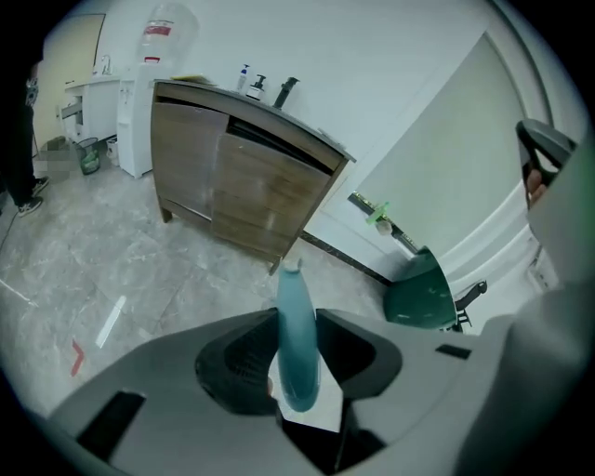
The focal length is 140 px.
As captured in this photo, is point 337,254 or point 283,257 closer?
point 283,257

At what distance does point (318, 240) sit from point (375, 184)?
662 mm

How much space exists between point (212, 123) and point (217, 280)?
0.71 m

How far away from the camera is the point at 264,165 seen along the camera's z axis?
1.317ft

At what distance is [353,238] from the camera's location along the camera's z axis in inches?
45.86

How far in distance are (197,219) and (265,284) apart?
0.53 m

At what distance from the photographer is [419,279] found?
3.051 feet

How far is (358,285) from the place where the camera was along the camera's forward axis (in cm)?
125.2

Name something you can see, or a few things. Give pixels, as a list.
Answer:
- teal handle (297, 367)

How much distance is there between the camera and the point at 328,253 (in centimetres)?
132.2

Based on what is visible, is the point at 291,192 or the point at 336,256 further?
the point at 336,256

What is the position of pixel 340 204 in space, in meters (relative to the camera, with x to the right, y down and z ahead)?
(0.325, -0.259, 0.974)

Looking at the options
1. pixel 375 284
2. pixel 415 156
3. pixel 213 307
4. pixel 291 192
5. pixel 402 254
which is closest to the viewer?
pixel 291 192

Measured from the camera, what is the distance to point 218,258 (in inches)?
29.90

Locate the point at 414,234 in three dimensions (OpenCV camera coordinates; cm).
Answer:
(120.6, -6.1, 118.3)

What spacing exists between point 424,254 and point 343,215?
29.40 inches

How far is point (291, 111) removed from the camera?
62.2 cm

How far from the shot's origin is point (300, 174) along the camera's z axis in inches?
16.58
